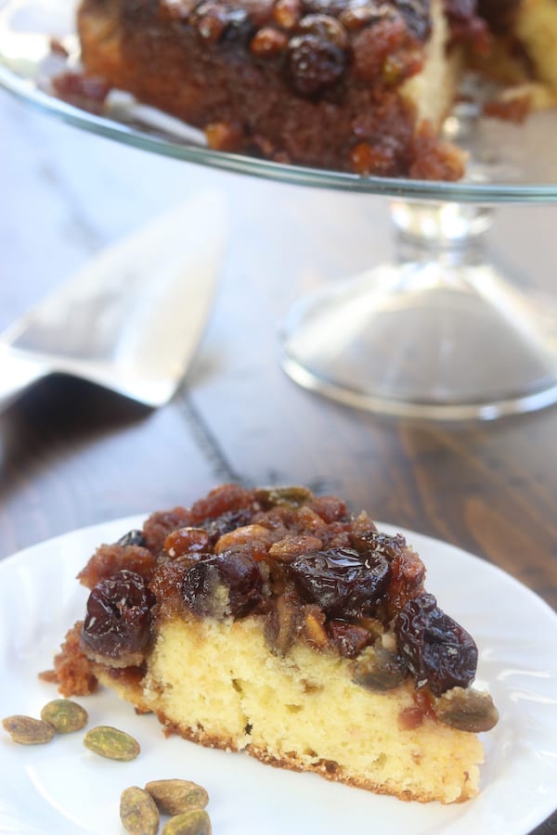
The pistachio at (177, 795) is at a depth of 401 millimetres.
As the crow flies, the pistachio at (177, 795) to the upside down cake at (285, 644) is 42 millimetres.
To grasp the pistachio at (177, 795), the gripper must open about 8 millimetres.
